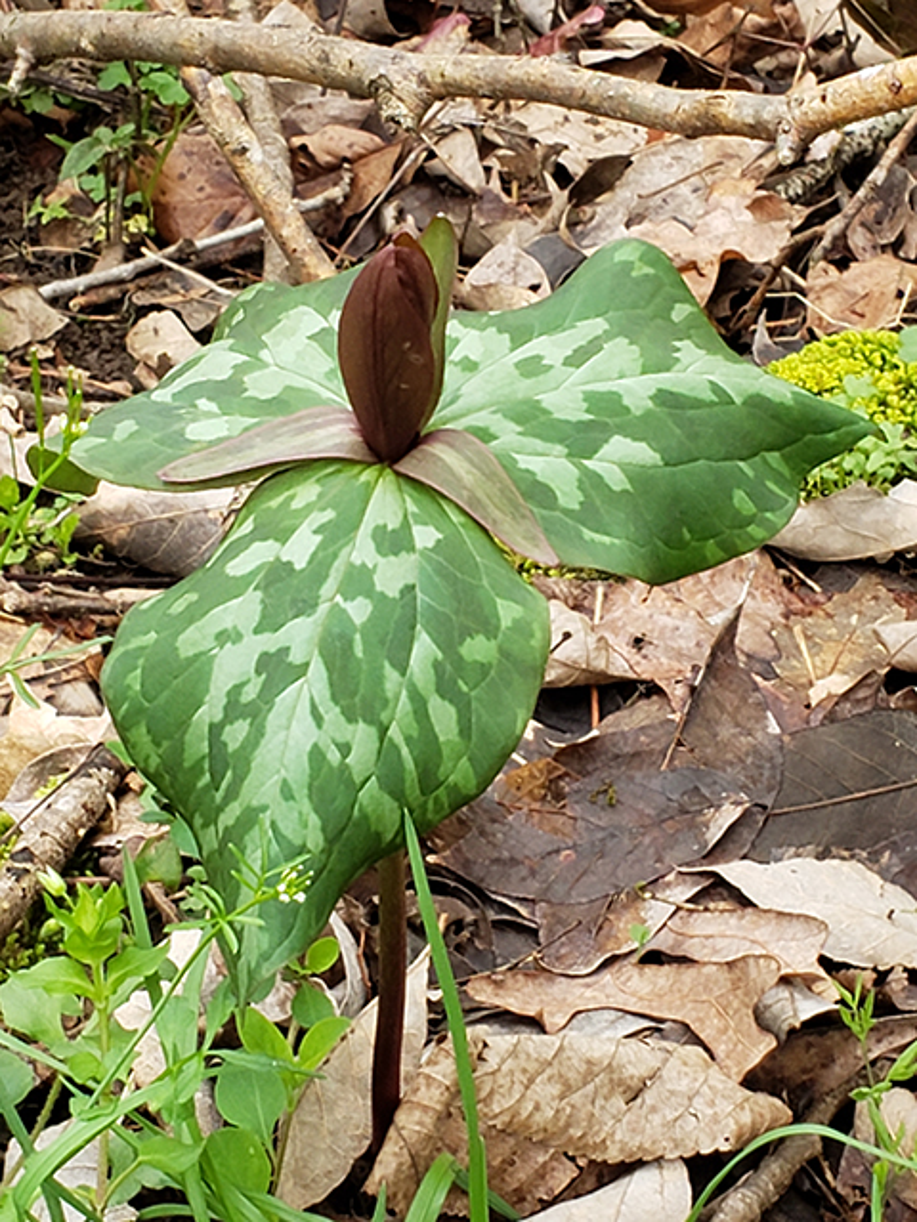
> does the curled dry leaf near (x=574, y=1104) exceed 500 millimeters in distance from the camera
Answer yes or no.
No
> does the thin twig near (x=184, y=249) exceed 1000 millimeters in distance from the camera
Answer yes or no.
No
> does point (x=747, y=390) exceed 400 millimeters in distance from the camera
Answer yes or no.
No
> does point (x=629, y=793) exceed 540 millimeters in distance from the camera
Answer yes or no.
No
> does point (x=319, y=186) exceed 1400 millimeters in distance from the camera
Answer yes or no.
No
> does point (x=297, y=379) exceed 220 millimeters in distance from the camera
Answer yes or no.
Yes
